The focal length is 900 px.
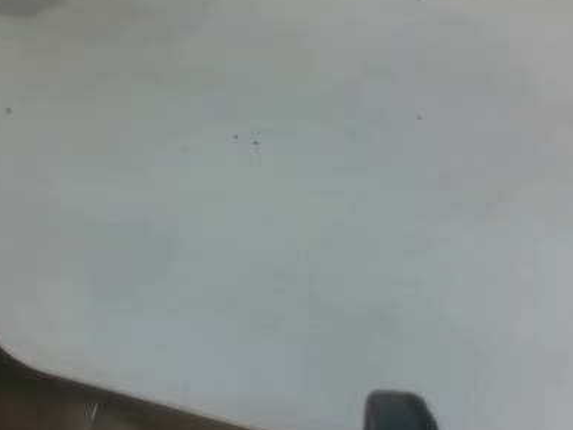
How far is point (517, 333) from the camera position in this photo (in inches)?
16.28

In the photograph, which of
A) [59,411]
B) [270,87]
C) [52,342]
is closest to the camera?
[52,342]

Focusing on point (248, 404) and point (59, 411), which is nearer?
point (248, 404)

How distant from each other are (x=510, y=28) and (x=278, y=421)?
0.723 feet

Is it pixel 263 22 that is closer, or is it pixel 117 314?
pixel 117 314

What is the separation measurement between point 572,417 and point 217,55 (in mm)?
231

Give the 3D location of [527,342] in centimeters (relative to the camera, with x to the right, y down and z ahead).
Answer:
(10.8, 5.7, 41.3)

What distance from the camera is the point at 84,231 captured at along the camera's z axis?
1.344 feet

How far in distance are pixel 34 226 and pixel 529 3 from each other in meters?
0.262

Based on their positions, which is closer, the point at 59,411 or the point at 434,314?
the point at 434,314

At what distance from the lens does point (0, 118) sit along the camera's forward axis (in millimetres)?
420

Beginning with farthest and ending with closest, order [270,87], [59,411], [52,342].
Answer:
[59,411] > [270,87] > [52,342]

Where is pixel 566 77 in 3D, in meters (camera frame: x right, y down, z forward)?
(0.133, -0.066, 0.447)

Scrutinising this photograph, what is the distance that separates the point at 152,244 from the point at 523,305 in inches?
6.71

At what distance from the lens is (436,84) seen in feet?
1.447

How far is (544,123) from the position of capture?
17.33 inches

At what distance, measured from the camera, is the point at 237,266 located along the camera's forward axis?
41.1cm

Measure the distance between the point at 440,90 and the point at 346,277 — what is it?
10.3cm

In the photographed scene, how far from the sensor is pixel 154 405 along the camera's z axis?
0.400 m

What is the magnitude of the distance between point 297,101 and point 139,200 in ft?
0.294

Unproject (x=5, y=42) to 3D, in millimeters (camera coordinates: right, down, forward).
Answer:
(-136, -84, 430)

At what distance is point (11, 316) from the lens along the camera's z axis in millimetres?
397

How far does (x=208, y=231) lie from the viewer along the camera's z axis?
1.359ft
